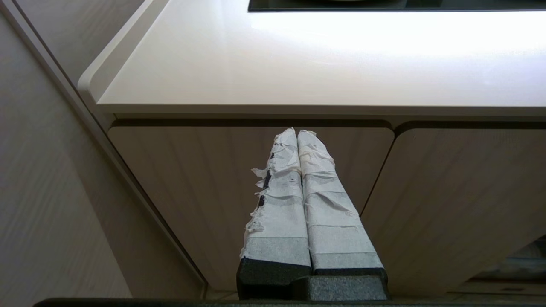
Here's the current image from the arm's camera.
<question>How much more distant than the spot at pixel (471, 62) is the spot at pixel (196, 199)? Answer in millimeters. Digits only.</question>
<answer>110</answer>
<question>the depth at the spot at pixel (63, 283)? Answer in millimeters. Digits only.</question>
<answer>374</answer>
<question>Range to the spot at pixel (365, 109)? Answer in millimeters. Digits only.</question>
<answer>349</answer>
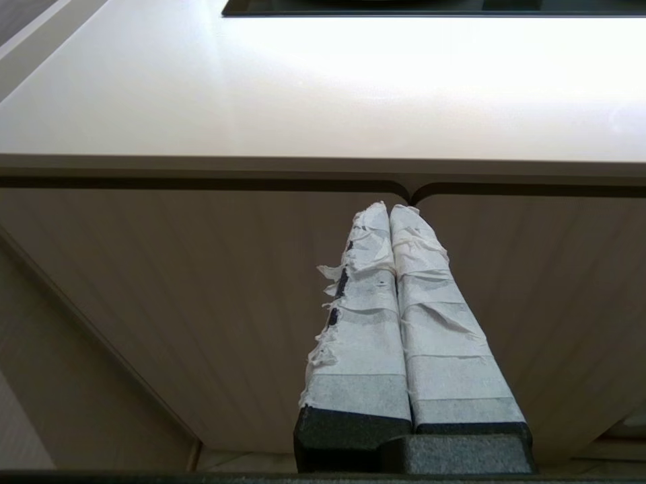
<question>the depth at the spot at pixel (118, 101)? Answer in millimeters. Digits only.</question>
<answer>424</answer>
<question>Range to the spot at pixel (227, 330)? Answer in millimeters. Digits only.</question>
<answer>573</answer>
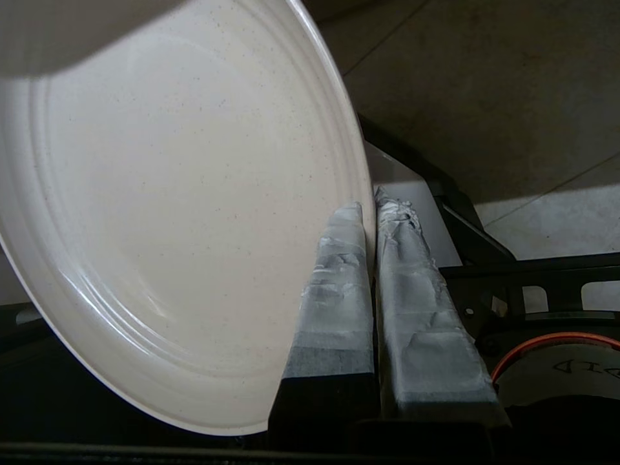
<question>the depth at the spot at pixel (612, 210)? Answer in millimeters. Digits only.</question>
<answer>574</answer>
<question>Range to the spot at pixel (605, 135)? Answer in millimeters. Digits only.</question>
<answer>552</answer>
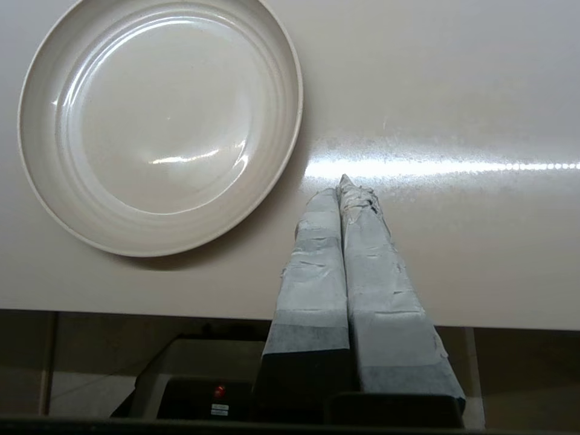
<question>the depth at the spot at pixel (79, 354)? Answer in millimeters. Digits only.</question>
<answer>1082</answer>
<question>Range to the spot at pixel (470, 115)? Answer in millimeters. Digits only.</question>
<answer>247</answer>
